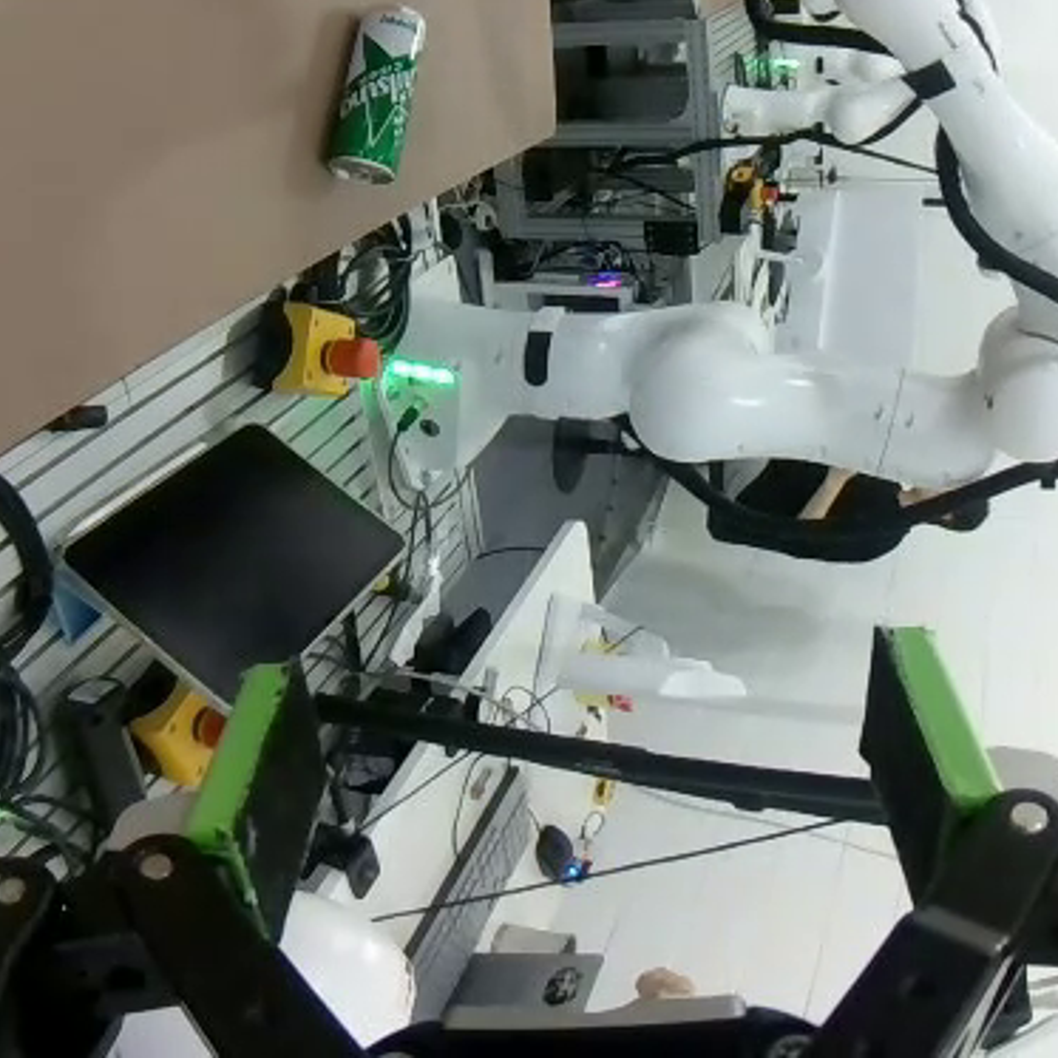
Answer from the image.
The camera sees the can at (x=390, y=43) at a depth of 73.5cm.
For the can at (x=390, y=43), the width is 5.4cm.
